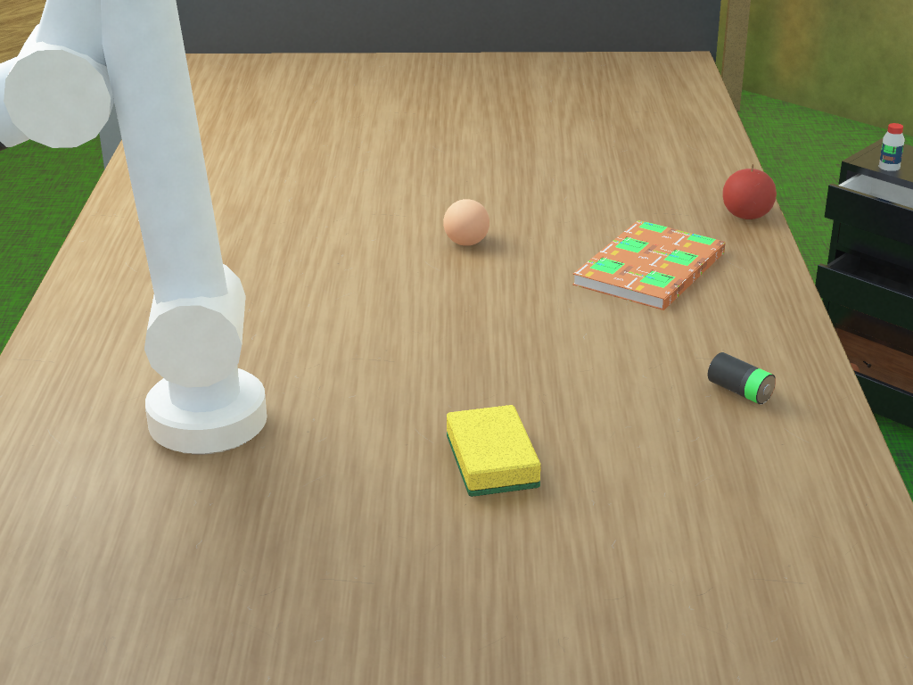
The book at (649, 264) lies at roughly 1.7m from the camera.
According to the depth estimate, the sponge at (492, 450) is 1.3m from the camera.
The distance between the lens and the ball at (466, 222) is 1.7m.
